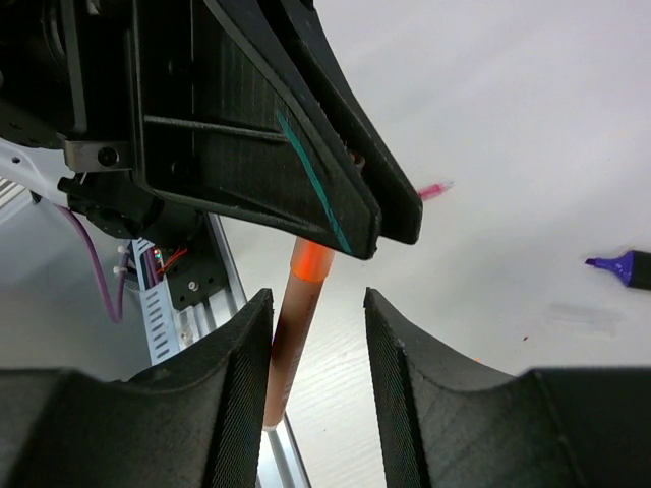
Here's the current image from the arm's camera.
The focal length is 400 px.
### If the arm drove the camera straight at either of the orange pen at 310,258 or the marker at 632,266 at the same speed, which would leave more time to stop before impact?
the marker

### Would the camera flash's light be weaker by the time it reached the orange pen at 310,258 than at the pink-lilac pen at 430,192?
no

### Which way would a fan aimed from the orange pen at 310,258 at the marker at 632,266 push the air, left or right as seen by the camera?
right

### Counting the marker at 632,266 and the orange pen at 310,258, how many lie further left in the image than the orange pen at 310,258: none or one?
none

